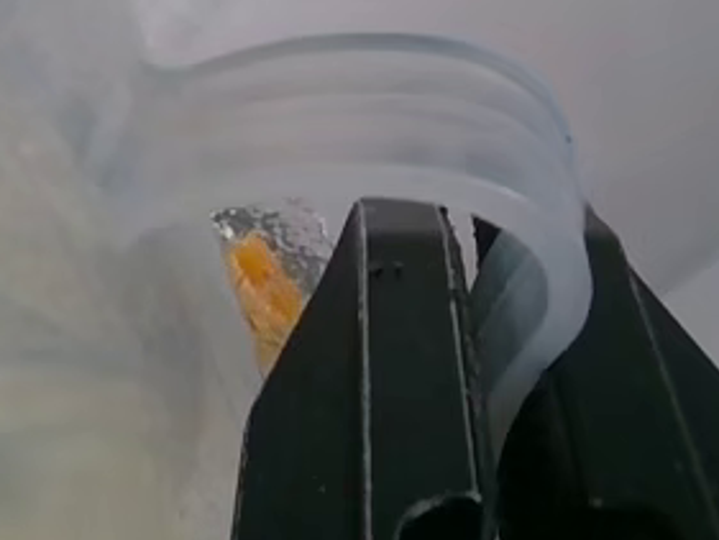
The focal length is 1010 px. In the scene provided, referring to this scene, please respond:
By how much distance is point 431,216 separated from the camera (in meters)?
0.078

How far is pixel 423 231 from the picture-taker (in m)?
0.077

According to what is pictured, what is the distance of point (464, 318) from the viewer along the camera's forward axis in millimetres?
72

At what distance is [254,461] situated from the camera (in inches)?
2.57

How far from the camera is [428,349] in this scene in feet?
0.225

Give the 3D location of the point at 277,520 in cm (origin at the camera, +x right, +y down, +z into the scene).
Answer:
(-0.5, 1.5, 6.1)

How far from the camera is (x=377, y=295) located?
72 mm

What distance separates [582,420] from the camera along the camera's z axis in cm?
6.6

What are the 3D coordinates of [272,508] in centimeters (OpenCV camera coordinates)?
(-0.5, 1.4, 6.2)

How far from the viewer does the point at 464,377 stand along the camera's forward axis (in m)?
0.067

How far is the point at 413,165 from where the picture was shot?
7.4 cm
